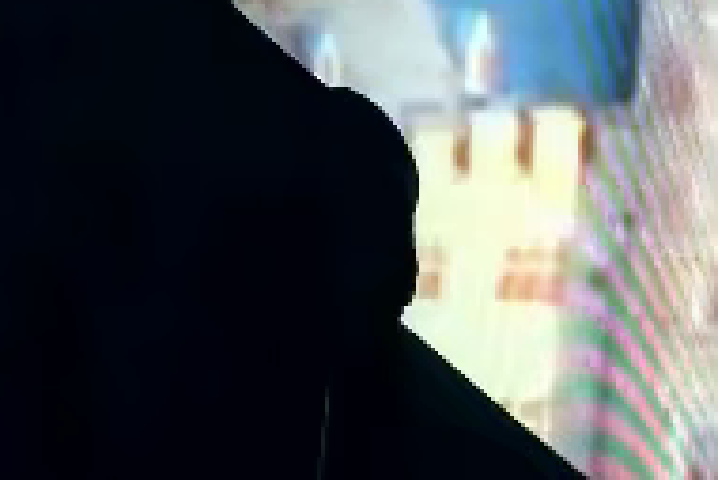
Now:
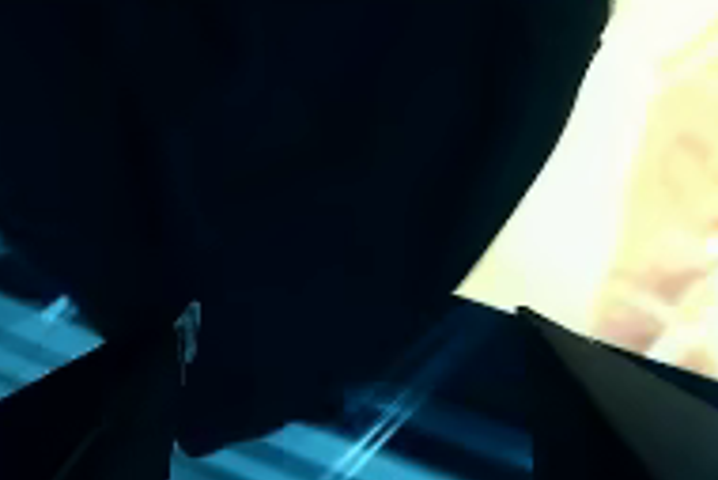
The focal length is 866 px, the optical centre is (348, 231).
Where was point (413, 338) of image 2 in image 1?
out of view
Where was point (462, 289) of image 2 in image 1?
out of view
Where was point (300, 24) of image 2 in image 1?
out of view
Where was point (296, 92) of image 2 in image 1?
out of view
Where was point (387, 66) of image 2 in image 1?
out of view
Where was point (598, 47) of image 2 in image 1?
out of view
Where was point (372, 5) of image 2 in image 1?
out of view
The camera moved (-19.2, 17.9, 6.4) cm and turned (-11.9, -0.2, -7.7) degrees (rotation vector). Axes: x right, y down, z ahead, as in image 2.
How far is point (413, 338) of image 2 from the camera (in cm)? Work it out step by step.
In image 1: out of view, so can't triangulate
Depth ≈ 28.9 cm
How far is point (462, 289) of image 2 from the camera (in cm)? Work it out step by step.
In image 1: out of view, so can't triangulate
Depth ≈ 27.9 cm
